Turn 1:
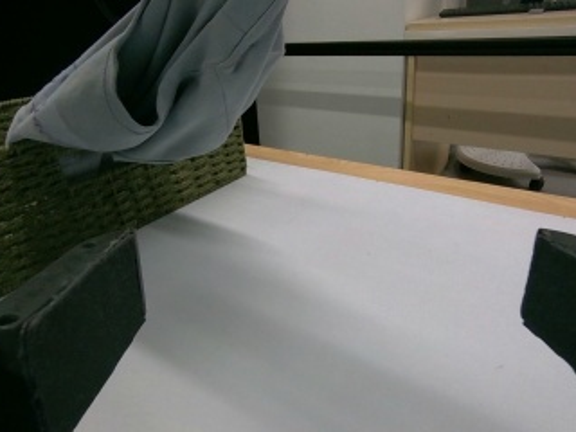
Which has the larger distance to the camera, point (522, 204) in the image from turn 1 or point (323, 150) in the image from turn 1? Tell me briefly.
Point (323, 150) in the image from turn 1 is the more distant one.

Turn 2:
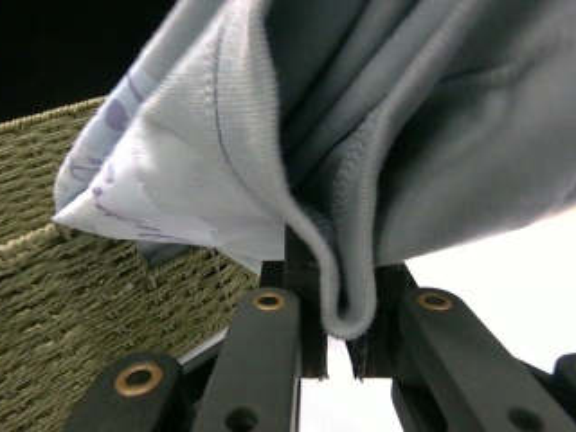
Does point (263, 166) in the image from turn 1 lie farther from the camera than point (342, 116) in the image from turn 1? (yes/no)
No

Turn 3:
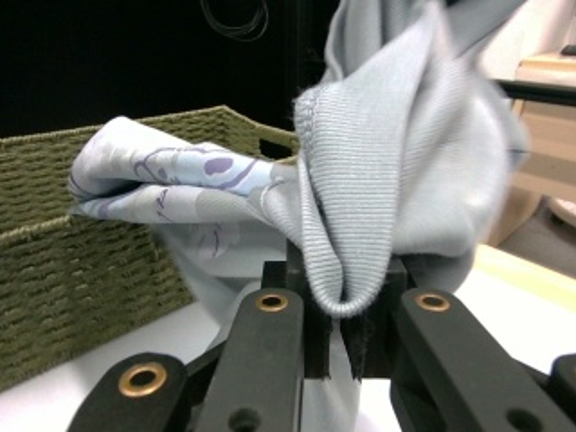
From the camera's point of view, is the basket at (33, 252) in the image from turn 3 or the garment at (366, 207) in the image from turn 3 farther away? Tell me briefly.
The basket, by depth.

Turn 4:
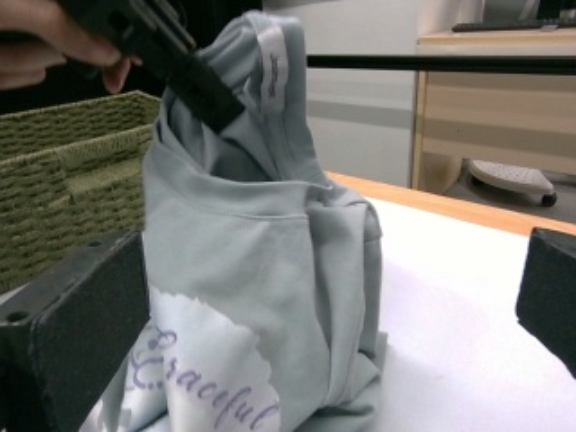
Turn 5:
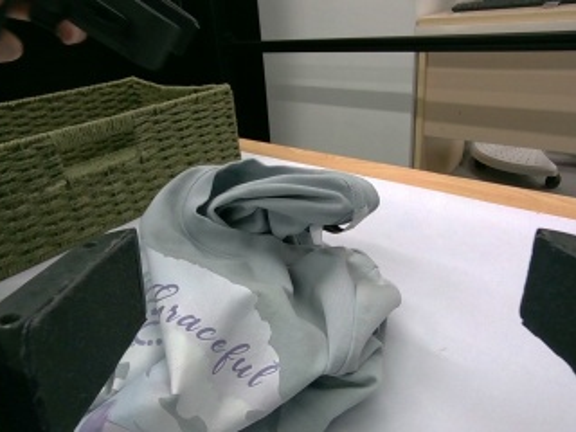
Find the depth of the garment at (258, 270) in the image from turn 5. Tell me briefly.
0.220 metres.

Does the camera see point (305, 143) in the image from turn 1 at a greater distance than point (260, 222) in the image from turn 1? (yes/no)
Yes

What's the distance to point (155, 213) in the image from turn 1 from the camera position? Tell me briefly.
Maybe 0.441 metres.

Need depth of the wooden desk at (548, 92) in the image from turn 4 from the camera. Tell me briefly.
1.165 metres, roughly.

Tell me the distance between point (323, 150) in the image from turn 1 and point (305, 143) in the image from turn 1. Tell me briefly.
I get 0.091 metres.

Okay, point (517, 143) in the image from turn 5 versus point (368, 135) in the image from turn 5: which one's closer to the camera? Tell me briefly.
It's point (517, 143) in the image from turn 5.

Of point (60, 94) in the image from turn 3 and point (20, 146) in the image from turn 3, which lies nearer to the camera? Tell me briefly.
Point (20, 146) in the image from turn 3, it seems.

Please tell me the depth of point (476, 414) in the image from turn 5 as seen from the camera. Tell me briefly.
That's 0.208 metres.

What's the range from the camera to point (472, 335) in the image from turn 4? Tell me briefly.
Roughly 0.281 metres from the viewpoint.

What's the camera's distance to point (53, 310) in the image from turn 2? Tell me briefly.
It's about 0.196 metres away.

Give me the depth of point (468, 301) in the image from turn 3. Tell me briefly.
It's 0.371 metres away.

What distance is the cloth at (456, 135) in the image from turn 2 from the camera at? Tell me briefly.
Roughly 0.070 metres.

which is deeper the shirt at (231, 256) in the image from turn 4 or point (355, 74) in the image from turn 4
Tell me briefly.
Point (355, 74) in the image from turn 4, it's more distant.

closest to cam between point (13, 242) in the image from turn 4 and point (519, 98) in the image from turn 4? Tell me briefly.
Point (13, 242) in the image from turn 4 is closer to the camera.

